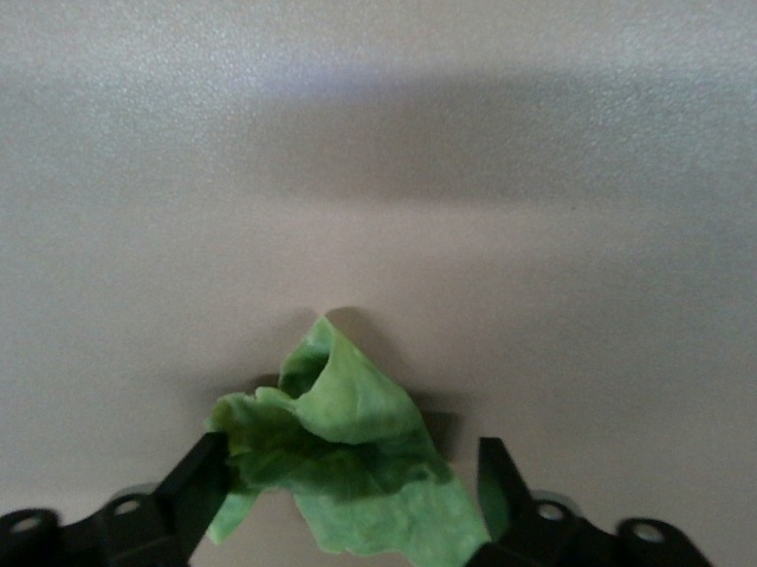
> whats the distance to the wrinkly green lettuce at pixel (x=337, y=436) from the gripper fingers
4.4 centimeters
